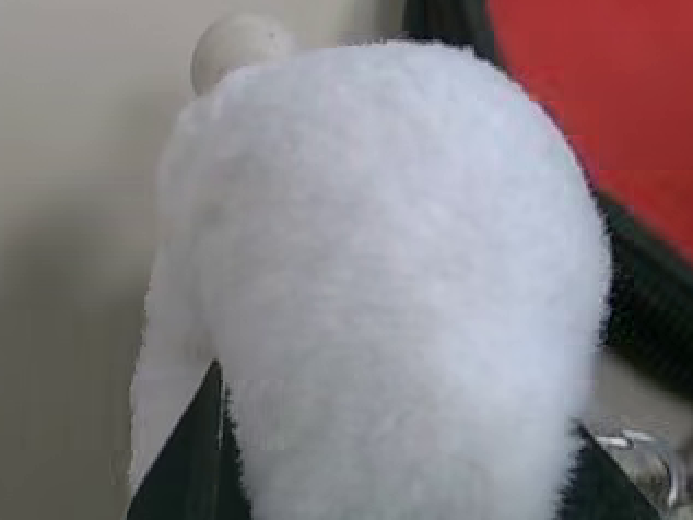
In this photo, of the point at (149,416) and the white plush pom @ (381,387), the one closer to the camera is the white plush pom @ (381,387).
Relative to the camera, the point at (595,40) sits at a depth of 7 in.
From the point at (490,40) to the white plush pom @ (381,387) it is 5 in.
